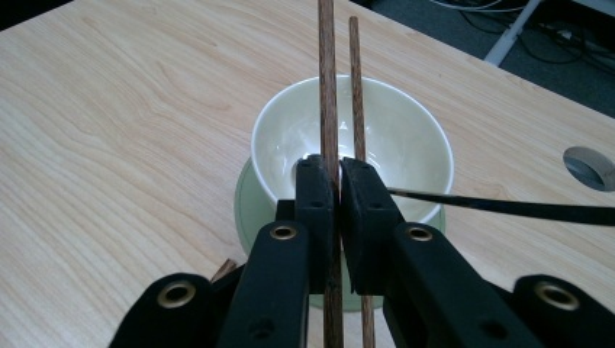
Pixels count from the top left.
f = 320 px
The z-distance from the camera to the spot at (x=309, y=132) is 10 inches.
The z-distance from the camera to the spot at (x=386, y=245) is 3 inches.
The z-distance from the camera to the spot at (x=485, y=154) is 11 inches.
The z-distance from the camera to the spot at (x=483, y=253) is 9 inches.
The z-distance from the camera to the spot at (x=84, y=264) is 8 inches.
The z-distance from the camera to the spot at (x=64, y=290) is 8 inches.
